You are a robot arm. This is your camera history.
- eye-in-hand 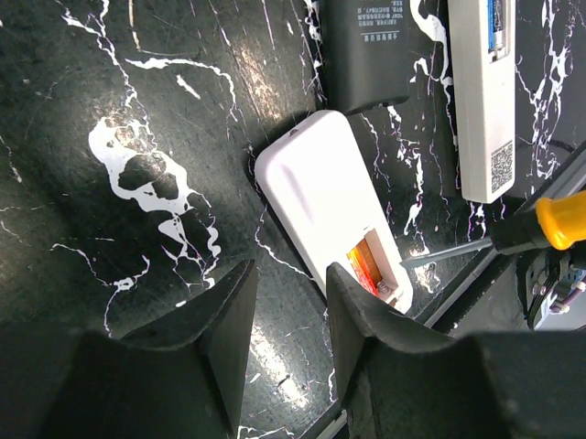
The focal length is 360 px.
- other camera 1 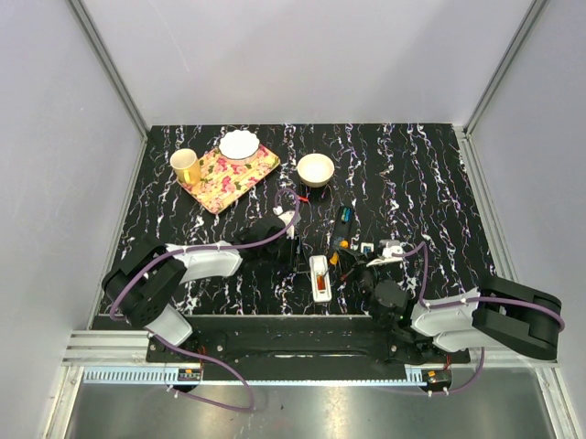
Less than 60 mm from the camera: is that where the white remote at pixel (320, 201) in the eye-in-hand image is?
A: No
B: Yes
A

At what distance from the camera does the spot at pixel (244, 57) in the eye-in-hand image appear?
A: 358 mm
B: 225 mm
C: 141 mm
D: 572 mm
C

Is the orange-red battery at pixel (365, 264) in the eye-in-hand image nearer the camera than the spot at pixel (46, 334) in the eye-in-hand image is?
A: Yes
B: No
B

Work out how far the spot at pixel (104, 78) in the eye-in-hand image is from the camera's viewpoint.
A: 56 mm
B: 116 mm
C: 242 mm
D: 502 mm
B

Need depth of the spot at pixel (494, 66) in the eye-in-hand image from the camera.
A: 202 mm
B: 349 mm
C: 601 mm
A

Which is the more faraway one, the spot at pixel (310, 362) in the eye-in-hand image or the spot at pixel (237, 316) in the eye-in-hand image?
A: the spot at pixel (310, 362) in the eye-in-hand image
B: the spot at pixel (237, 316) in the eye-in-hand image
A

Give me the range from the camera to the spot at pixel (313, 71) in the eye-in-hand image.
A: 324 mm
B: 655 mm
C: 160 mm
C

